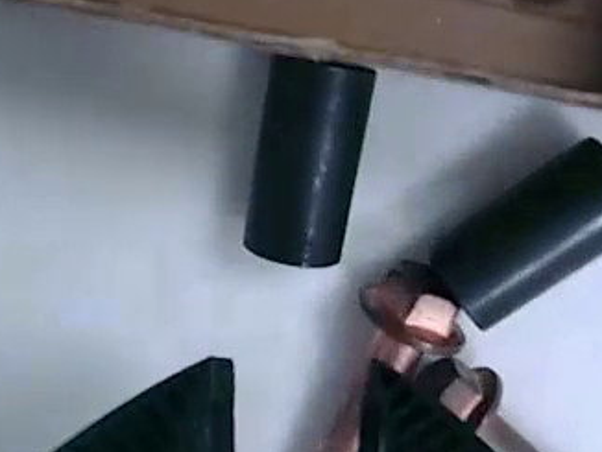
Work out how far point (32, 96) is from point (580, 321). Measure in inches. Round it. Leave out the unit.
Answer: 4
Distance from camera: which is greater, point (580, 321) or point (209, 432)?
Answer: point (580, 321)
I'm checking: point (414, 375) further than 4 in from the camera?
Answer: yes
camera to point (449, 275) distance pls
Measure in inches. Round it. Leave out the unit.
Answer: 5
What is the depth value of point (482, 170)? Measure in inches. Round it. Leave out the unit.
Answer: 6
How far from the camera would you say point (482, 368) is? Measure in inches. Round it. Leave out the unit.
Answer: 6
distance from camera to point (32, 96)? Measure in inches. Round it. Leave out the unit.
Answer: 6
